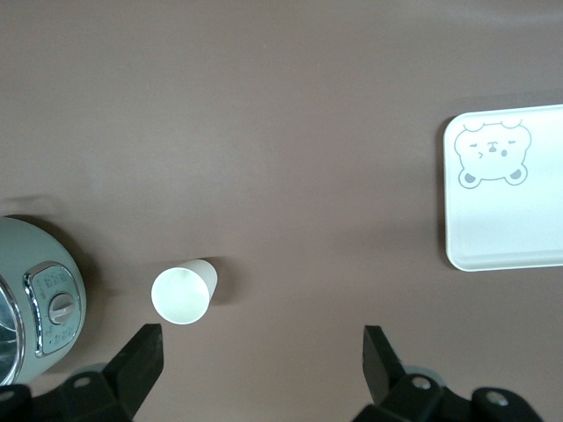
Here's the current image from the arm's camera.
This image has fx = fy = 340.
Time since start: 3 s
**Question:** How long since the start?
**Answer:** 3 seconds

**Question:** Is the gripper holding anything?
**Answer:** No, the gripper is open and holding nothing.

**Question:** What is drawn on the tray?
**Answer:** The tray has a line drawing of a cartoon bear on it.

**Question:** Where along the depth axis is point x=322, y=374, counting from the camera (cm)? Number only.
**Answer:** 52.9

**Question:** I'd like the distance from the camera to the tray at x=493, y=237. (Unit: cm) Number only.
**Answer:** 48.2

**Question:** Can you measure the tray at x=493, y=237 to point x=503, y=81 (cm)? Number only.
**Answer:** 21.5

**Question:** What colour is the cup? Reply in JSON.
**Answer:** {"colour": "white"}

